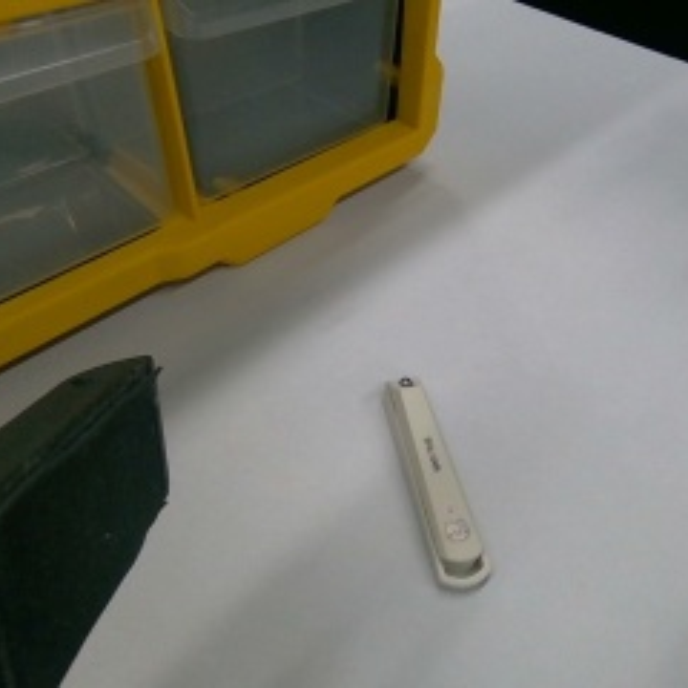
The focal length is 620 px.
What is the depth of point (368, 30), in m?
0.26
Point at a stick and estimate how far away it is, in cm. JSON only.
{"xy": [434, 483], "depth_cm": 18.5}
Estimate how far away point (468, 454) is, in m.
0.21
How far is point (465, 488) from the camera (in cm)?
19.7
